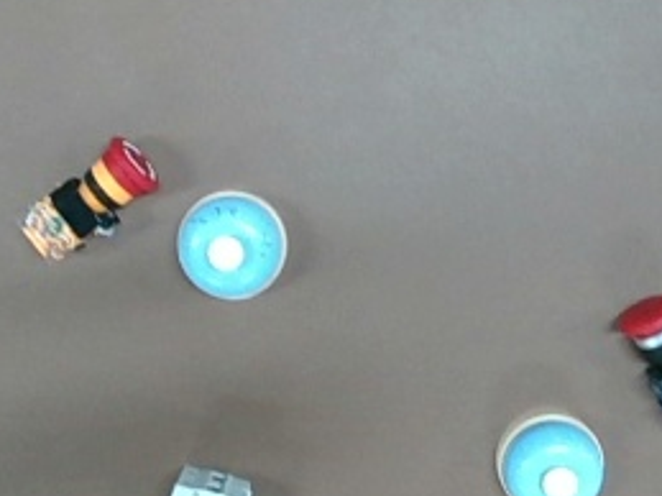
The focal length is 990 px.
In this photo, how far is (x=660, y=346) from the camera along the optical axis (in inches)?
22.25

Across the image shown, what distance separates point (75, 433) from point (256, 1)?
283 millimetres

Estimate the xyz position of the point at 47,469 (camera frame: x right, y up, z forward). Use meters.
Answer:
(-0.175, -0.137, 0.612)

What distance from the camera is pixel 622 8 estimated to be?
0.571 meters

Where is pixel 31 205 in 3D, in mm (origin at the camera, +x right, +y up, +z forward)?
(-178, 25, 594)

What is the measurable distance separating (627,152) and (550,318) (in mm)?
109

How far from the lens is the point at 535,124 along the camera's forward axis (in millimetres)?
580

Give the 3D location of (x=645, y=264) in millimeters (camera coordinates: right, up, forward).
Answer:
(188, -10, 588)

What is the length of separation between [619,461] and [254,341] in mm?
236

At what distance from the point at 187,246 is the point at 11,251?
0.380 feet

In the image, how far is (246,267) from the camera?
1.825 ft

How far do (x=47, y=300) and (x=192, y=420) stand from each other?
0.114m

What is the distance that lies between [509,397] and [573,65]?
0.202 metres

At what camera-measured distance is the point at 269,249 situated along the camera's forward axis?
562mm

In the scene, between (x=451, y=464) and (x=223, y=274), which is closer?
(x=223, y=274)

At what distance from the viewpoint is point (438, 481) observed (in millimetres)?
608

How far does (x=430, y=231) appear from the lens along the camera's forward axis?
1.935 feet

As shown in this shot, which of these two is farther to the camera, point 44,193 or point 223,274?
point 44,193

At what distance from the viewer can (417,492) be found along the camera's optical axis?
60.9 cm

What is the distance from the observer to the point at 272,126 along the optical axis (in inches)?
23.03
